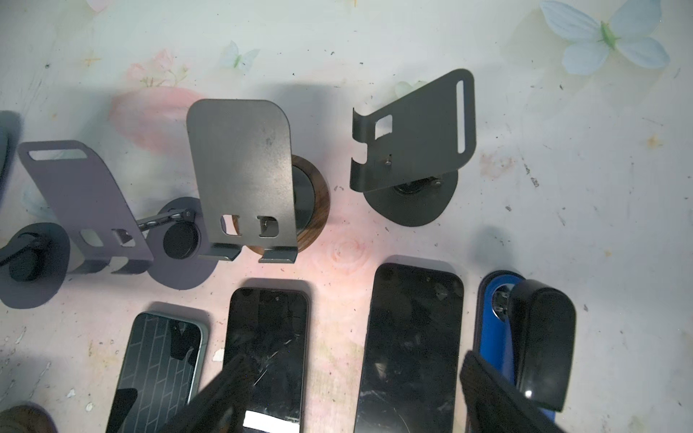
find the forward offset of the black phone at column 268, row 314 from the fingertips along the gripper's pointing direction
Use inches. 3.7 inches
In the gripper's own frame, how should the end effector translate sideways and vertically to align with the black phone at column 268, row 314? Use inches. left by 2.8 inches and down by 2.8 inches
